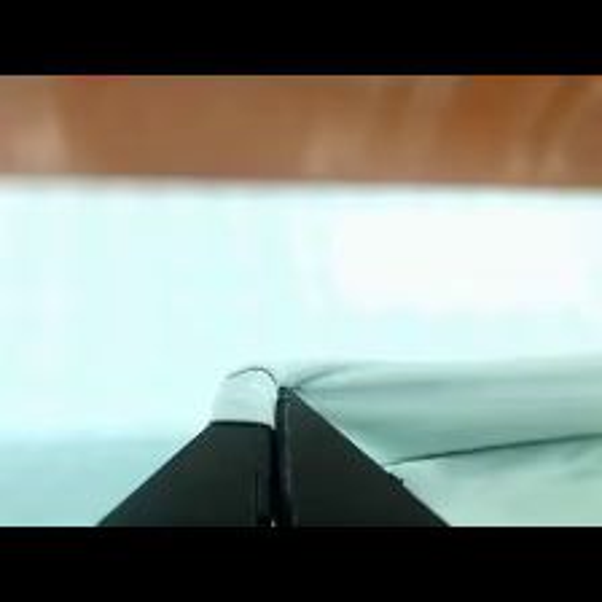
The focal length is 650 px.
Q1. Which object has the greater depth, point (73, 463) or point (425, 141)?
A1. Point (425, 141).

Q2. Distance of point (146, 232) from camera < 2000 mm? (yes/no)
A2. Yes.

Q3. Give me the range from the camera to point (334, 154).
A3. 927 mm.

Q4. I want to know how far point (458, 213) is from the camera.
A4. 941 mm.

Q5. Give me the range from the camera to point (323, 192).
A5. 930 mm.

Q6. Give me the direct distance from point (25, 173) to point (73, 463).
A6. 420 mm.

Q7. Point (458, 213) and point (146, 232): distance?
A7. 447 mm.

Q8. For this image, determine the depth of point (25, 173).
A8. 862 mm.

